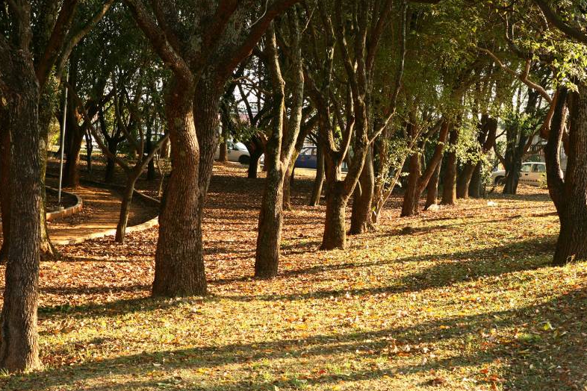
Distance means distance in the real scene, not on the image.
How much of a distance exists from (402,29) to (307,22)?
2.71m

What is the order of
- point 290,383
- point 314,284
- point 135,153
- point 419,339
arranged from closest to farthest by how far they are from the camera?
point 290,383, point 419,339, point 314,284, point 135,153

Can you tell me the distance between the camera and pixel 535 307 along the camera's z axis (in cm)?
895

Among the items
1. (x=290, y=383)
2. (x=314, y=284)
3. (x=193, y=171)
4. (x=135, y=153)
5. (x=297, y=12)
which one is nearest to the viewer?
(x=290, y=383)

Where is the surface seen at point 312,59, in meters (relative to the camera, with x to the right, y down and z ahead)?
(0.49, -3.50, 17.97)

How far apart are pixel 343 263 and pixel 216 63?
5.35m

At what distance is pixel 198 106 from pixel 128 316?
119 inches

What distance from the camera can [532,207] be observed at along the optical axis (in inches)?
948

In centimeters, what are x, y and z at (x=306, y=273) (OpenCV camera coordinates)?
(24, 142, 1276)

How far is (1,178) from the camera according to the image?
11.8 m

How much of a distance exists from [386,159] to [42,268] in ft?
31.2

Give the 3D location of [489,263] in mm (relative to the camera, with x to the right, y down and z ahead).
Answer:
(3514, 1212, 12527)

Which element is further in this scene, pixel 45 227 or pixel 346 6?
pixel 346 6

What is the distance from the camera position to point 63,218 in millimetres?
20072

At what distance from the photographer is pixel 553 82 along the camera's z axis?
34.6ft

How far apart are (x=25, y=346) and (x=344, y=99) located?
13.4m

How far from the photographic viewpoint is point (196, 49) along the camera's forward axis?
30.2 ft

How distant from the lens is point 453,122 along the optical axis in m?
21.2

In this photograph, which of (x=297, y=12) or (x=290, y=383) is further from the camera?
(x=297, y=12)

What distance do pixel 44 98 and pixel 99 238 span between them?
5502 mm

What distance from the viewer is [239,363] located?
704 cm

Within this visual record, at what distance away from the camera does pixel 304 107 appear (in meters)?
24.2

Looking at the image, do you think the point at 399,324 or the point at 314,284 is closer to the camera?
the point at 399,324
